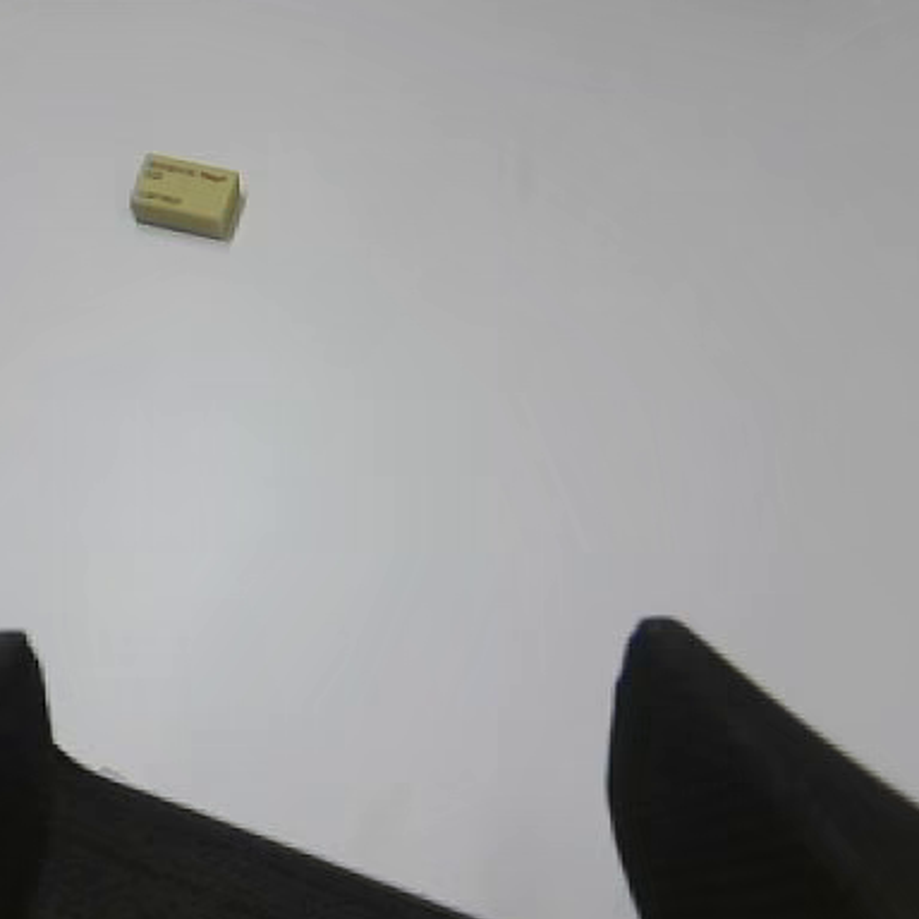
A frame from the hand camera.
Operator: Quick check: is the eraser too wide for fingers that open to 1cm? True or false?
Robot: True
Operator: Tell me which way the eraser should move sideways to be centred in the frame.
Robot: Right
